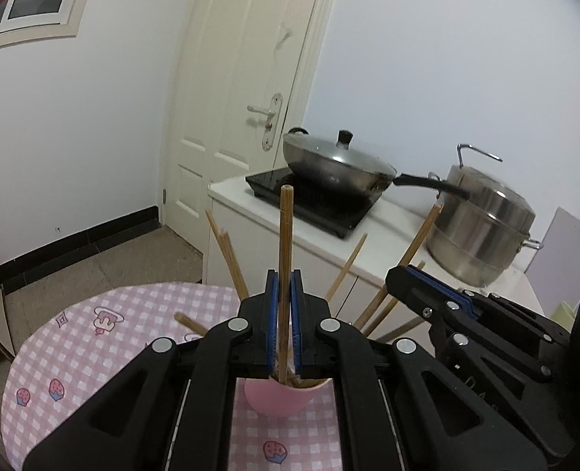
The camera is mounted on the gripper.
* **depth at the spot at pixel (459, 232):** 45.6 centimeters
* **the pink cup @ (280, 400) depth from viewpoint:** 19.7 centimeters
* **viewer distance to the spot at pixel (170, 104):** 122.3 centimeters
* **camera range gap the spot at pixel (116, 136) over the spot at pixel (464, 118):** 50.2 centimeters
